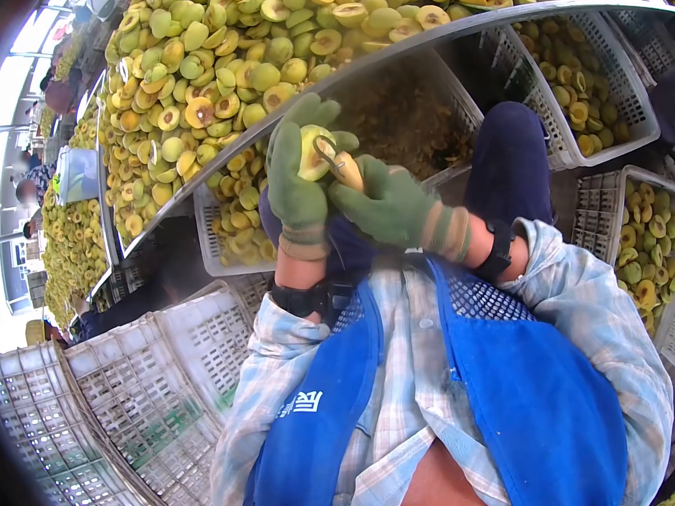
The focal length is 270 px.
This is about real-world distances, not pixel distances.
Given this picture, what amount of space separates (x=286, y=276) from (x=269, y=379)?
0.380 feet

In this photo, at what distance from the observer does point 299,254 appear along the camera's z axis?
0.29m

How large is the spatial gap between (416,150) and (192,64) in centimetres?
58.8

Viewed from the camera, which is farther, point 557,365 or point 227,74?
point 227,74

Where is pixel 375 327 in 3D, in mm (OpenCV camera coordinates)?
(32, 64, 226)

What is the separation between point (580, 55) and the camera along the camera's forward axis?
1.162 ft

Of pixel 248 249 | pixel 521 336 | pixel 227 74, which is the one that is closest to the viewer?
pixel 521 336

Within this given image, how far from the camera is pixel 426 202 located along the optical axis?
236mm

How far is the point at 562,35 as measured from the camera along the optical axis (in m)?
0.36

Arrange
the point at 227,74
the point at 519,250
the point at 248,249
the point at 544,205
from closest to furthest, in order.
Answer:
the point at 519,250
the point at 544,205
the point at 227,74
the point at 248,249

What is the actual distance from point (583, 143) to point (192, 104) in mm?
897

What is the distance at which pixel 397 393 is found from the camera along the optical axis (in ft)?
0.52

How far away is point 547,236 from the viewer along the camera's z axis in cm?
22.2

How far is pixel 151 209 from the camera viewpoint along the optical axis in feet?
2.06

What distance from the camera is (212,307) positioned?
658 millimetres

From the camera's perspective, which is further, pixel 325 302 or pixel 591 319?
pixel 325 302

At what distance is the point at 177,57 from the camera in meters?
0.37

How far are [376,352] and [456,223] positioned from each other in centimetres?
13.3

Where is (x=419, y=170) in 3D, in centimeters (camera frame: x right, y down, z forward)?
(21.1, -21.5, 66.3)

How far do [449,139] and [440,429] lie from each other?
68.9 cm

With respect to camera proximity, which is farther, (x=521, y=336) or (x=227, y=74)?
(x=227, y=74)

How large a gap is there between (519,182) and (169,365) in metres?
0.76

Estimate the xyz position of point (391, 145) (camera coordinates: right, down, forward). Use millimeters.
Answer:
(140, -291, 683)
